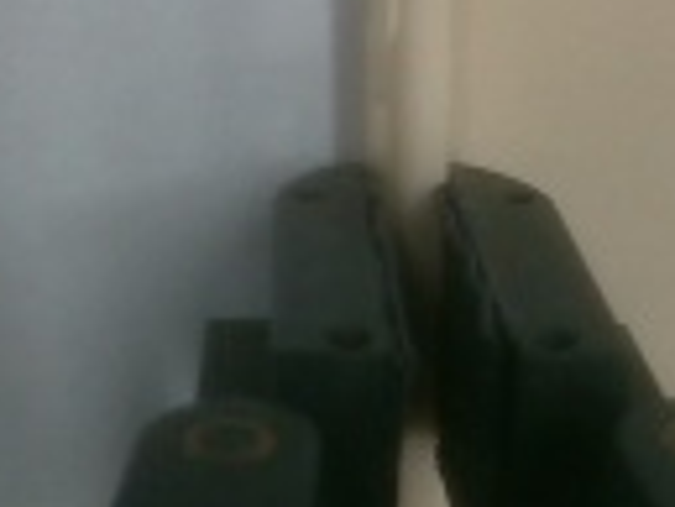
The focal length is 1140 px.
the point at (86,316) farther than the point at (389,452) by (millimetres) = 34
the point at (572,70) distance from lens (millimetres) = 96
which nearer the point at (630,310) vs the point at (562,331) = point at (562,331)
the point at (572,70) / the point at (630,310) distance (millimetres) = 23
viewer distance to the point at (39,28) (millimetres) = 99
lens-to-point at (28,263) distance (millimetres) = 104
